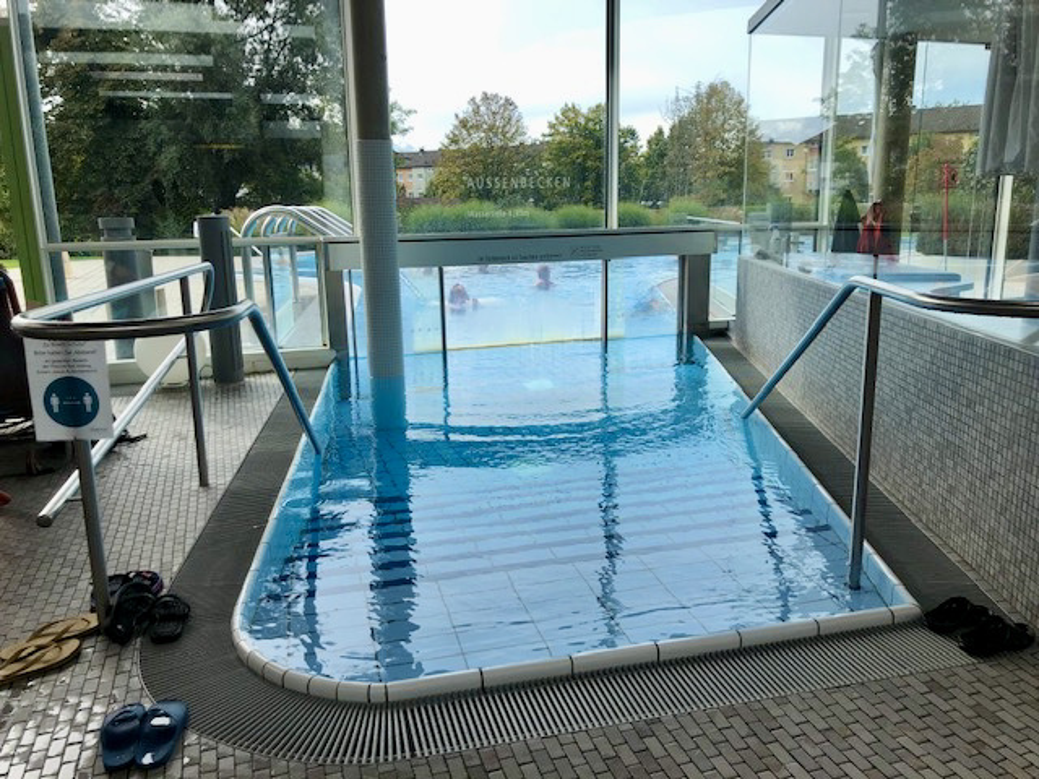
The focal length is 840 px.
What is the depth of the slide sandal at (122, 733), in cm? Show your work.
Edges: (127, 704), (112, 772)
Actual span ≈ 17.3 cm
Apparent span = √((127 - 112)² + (772 - 704)²) = 70 px
Depth = focal length × actual span / apparent span = 840 × 17.3 / 70 = 207.6 cm
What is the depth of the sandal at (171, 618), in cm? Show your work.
Edges: (168, 593), (168, 643)
Actual span ≈ 15.9 cm
Apparent span = 643 - 593 = 50 px
Depth = focal length × actual span / apparent span = 840 × 15.9 / 50 = 267.1 cm
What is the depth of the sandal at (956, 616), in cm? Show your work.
Edges: (931, 630), (986, 606)
Actual span ≈ 18.4 cm
Apparent span = √((986 - 931)² + (630 - 606)²) = 60 px
Depth = focal length × actual span / apparent span = 840 × 18.4 / 60 = 257.6 cm
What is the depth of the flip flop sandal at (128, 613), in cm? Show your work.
Edges: (143, 583), (114, 642)
Actual span ≈ 21.3 cm
Apparent span = √((143 - 114)² + (642 - 583)²) = 66 px
Depth = focal length × actual span / apparent span = 840 × 21.3 / 66 = 271.1 cm
